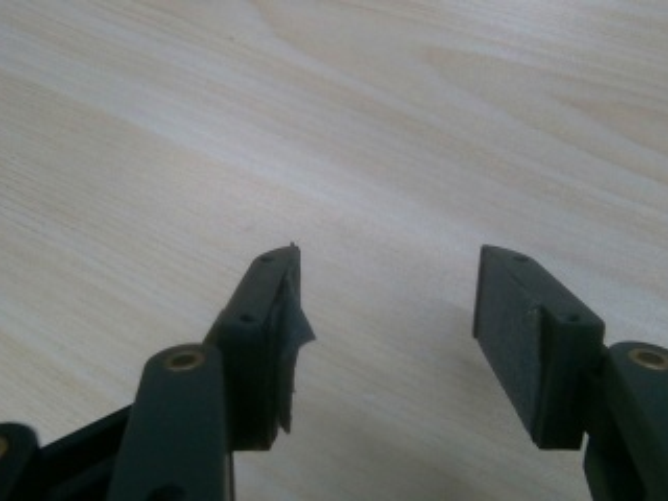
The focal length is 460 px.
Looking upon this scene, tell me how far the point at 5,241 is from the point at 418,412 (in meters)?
0.15

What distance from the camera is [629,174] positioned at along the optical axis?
12.9 cm

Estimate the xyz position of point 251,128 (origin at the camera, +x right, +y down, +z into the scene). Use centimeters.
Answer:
(-2.8, -4.2, 15.8)

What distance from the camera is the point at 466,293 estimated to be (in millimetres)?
128

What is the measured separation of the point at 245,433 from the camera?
0.241 ft

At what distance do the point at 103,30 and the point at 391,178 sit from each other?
137 millimetres

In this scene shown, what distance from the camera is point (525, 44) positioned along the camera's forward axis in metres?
0.15

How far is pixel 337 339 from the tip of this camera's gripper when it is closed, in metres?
0.03

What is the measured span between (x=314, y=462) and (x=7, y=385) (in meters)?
0.10

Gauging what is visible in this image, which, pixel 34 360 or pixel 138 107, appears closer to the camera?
pixel 34 360

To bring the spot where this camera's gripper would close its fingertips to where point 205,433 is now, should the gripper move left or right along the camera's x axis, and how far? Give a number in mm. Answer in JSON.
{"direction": "left", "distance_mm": 27}

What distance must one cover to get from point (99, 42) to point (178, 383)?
0.573 feet

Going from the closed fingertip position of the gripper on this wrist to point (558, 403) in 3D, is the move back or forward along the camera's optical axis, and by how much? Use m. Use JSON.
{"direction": "back", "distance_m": 0.043}

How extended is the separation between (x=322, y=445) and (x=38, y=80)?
17.7cm

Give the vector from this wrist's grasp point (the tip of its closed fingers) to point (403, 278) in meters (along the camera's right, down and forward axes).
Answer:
(0.008, 0.002, 0.020)

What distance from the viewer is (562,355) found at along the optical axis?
6.7 cm

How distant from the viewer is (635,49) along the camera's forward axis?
140 mm

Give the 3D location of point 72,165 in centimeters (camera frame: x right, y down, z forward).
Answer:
(-9.5, -3.1, 16.8)

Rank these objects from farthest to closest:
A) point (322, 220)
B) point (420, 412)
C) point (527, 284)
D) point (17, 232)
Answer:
point (17, 232), point (322, 220), point (420, 412), point (527, 284)

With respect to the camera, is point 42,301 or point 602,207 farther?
point 42,301

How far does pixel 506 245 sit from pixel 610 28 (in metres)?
0.08

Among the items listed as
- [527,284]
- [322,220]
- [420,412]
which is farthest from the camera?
[322,220]

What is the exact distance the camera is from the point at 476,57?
150 mm

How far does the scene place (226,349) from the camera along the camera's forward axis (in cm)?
7.0

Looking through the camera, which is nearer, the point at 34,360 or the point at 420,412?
the point at 420,412

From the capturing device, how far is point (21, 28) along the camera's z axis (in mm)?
194

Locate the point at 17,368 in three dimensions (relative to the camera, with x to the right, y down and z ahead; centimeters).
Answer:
(-10.1, 3.8, 14.7)
